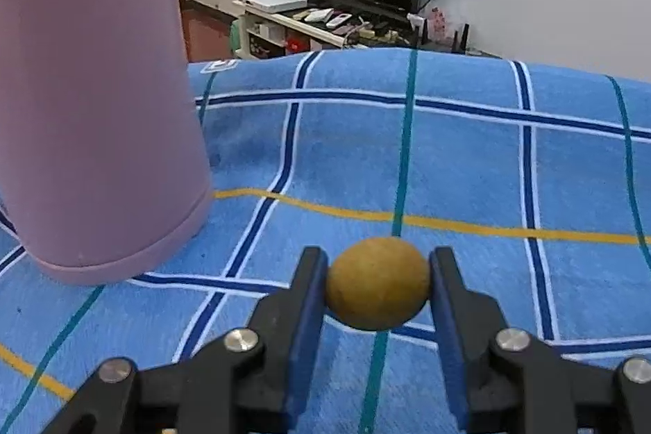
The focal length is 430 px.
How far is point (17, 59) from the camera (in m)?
0.13
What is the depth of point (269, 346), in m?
0.08
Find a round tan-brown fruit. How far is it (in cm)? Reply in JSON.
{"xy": [379, 281], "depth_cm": 10.4}
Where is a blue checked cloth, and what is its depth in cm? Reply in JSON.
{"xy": [579, 197], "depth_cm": 24.7}
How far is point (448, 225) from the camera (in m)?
0.24
